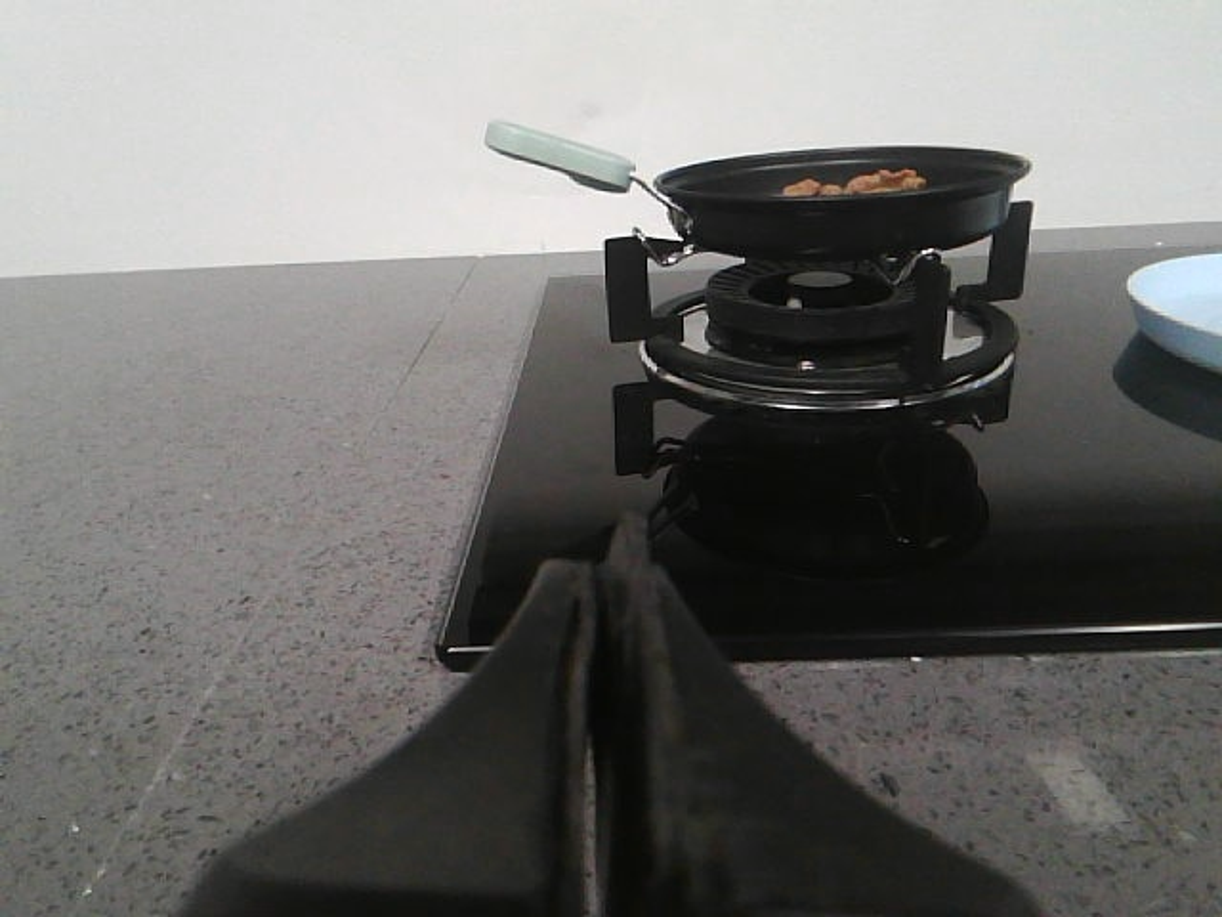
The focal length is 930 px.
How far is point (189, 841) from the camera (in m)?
0.20
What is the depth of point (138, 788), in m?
0.22
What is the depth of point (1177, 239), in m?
0.66
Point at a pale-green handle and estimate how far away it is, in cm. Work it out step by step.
Pixel: (558, 155)
Edge pixels: (485, 132), (639, 183)
Apparent size = √((639 − 485)² + (183 − 132)²) = 162 px
Actual size ≈ 6.8 cm
Depth = focal length × actual size ÷ apparent size = 930 × 6.8 ÷ 162 = 39.0 cm
